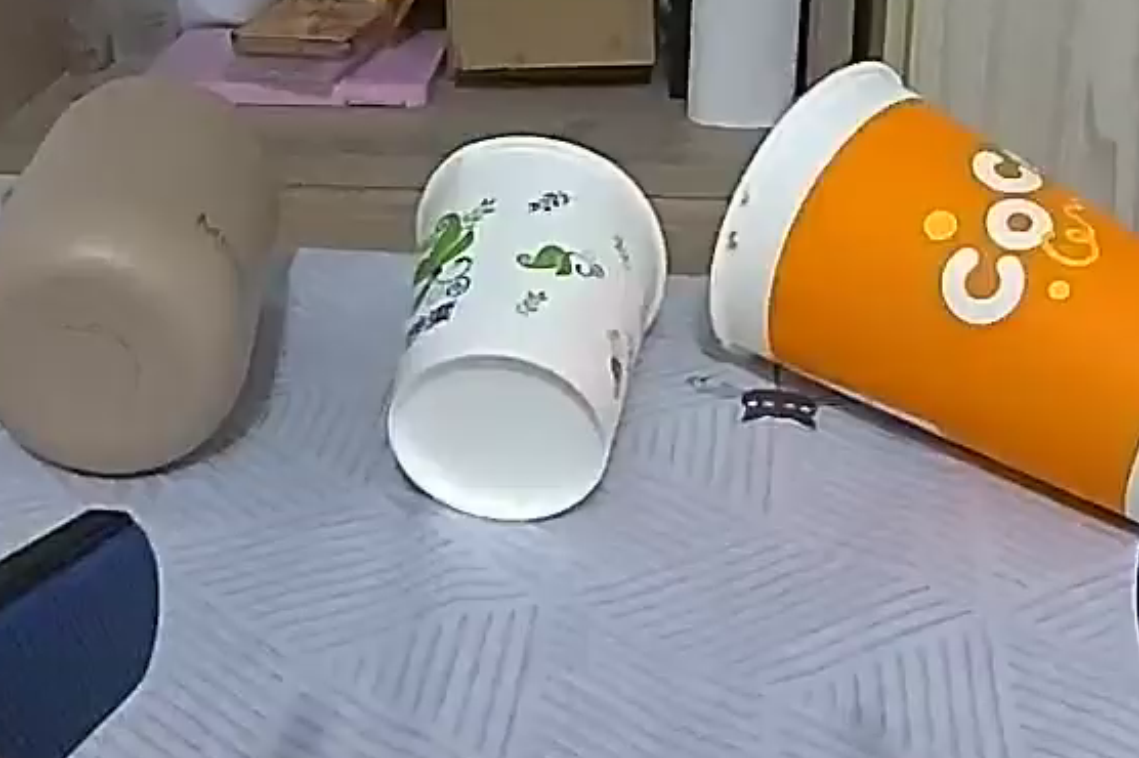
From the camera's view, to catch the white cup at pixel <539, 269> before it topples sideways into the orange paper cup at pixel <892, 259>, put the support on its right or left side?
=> Right.
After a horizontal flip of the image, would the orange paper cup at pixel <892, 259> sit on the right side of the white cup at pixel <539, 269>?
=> No.
